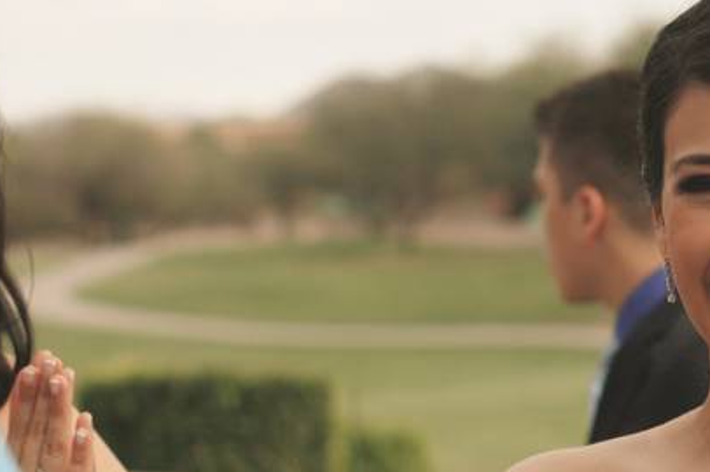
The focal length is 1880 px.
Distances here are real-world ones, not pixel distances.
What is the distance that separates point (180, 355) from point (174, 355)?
14 cm

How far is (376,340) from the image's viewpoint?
4086 cm

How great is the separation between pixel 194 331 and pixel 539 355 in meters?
11.1

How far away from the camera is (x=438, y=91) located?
63.2m

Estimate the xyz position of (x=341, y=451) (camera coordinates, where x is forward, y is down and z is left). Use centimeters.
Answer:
(1157, 133, 8)

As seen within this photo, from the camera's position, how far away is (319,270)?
56363 millimetres

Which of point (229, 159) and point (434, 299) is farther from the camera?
point (229, 159)

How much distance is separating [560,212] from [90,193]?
2539 inches

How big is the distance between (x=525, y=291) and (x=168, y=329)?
9.88m

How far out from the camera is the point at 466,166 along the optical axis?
63936 millimetres

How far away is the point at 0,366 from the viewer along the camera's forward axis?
11.4 feet

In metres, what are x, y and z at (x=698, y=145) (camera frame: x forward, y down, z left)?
(2.94, -0.14, -0.54)

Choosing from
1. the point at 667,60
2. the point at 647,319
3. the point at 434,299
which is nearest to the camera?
the point at 667,60

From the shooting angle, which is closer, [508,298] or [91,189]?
[508,298]

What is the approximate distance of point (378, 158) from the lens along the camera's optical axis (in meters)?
64.5

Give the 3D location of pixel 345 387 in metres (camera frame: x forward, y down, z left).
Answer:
(32.08, 2.59, 0.16)

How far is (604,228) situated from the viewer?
18.1 feet

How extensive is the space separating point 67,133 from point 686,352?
64087 millimetres

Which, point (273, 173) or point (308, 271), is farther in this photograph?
point (273, 173)

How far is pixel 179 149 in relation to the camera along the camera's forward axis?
73.0m

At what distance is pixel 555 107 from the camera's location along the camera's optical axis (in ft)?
19.0

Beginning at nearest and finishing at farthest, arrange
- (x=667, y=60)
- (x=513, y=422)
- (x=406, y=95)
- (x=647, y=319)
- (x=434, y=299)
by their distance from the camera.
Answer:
(x=667, y=60), (x=647, y=319), (x=513, y=422), (x=434, y=299), (x=406, y=95)

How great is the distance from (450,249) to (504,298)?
1343cm
